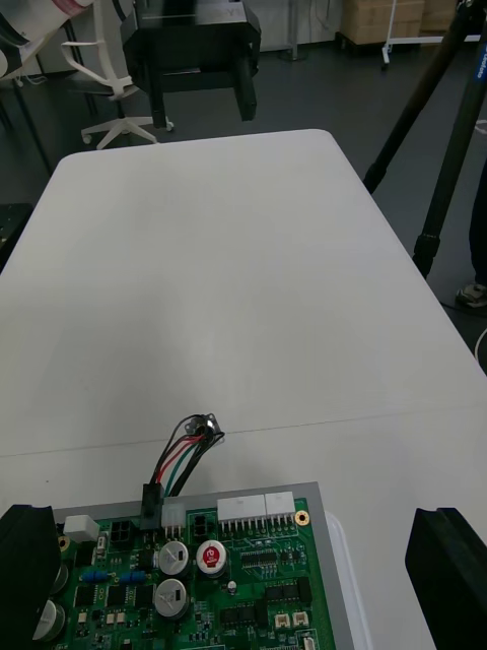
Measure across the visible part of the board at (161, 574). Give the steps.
Actual size ~ 15.7 cm
Edge pixels: (69, 574), (321, 574)
Size in the image = 321 - 69 = 252 px
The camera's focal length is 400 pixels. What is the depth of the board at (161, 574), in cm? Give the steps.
Distance = focal length * actual size / size in the image = 400 * 15.7 / 252 = 24.9 cm
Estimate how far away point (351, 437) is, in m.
0.44
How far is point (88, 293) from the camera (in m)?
0.66
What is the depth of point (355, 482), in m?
0.41
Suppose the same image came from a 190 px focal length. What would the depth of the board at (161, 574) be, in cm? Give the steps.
Distance = focal length * actual size / size in the image = 190 * 15.7 / 252 = 11.8 cm
